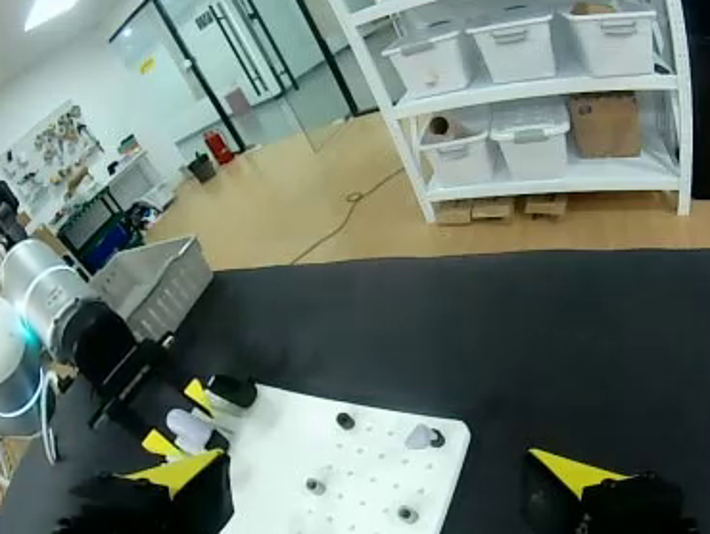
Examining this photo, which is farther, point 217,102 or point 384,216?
point 217,102

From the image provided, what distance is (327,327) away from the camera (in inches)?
16.94

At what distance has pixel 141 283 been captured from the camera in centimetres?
79.1

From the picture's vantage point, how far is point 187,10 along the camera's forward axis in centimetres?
341.8

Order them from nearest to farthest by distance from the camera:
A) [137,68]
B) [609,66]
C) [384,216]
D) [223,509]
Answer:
[223,509]
[609,66]
[384,216]
[137,68]

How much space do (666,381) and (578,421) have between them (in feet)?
0.251

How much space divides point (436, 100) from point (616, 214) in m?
0.849

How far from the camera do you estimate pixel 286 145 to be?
3909 millimetres

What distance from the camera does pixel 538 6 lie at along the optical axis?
125.9 centimetres

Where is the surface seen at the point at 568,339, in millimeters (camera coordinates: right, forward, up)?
(171, 289, -55)

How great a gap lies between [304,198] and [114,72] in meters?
3.454

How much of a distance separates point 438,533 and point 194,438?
22.2 cm

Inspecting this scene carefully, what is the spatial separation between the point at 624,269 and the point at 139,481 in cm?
38.2

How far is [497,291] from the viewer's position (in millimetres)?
363

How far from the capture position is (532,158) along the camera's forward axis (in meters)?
1.437

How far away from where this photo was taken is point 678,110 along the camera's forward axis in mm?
1085

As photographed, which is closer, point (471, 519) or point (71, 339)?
point (471, 519)

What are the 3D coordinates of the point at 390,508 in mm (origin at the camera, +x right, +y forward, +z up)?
(22, 246, -166)

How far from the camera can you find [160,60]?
387.3 centimetres

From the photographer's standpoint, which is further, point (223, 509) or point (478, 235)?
point (478, 235)

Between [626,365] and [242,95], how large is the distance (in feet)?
14.660

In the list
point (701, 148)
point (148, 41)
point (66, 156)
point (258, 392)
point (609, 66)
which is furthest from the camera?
point (148, 41)

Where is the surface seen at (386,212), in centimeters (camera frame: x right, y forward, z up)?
(16.4, 213.5, 29.1)
